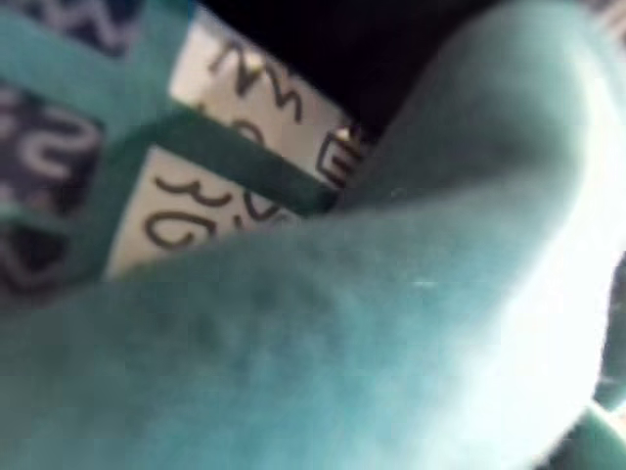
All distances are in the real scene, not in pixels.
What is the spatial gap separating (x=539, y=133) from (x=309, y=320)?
0.04 m

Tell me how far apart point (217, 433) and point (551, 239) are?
0.138 feet

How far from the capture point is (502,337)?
1.33 inches

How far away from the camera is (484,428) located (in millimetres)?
34

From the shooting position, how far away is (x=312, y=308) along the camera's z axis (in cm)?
3.2

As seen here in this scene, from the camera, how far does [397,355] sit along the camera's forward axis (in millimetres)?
32

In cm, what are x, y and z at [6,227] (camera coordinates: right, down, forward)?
(-5.0, -0.3, 4.6)

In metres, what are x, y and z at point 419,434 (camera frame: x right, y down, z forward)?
(0.010, 0.020, 0.031)

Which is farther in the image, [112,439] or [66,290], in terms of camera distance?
[66,290]

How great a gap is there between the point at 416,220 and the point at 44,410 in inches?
1.67

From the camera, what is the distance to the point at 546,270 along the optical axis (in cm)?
3.5

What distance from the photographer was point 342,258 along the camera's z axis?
35 mm

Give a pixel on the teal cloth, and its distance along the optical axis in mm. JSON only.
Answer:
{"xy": [390, 322], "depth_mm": 32}

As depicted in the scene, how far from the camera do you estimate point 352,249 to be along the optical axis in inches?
1.39

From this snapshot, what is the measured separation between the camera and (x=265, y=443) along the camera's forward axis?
0.03 m
